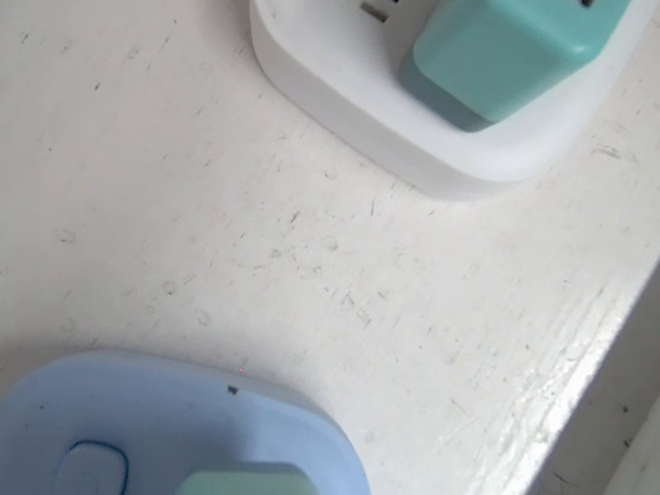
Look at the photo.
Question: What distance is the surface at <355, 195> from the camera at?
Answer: 17.6 cm

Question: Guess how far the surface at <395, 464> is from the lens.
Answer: 17.0 cm

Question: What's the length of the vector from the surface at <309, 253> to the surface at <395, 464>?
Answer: 6.3 cm

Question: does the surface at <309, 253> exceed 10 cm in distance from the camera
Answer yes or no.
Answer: yes

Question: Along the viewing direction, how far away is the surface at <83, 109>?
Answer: 16.4 cm

